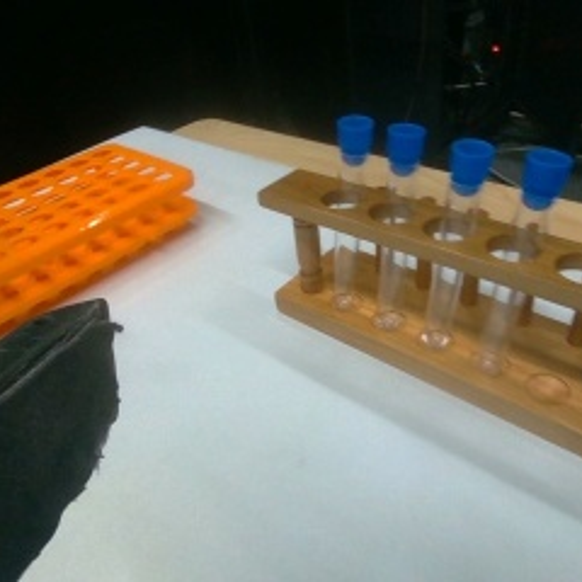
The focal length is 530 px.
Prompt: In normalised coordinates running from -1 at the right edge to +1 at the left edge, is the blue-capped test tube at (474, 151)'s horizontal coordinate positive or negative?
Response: Negative

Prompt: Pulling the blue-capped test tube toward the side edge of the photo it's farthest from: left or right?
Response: Left

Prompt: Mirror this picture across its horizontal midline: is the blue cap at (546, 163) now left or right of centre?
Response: Right

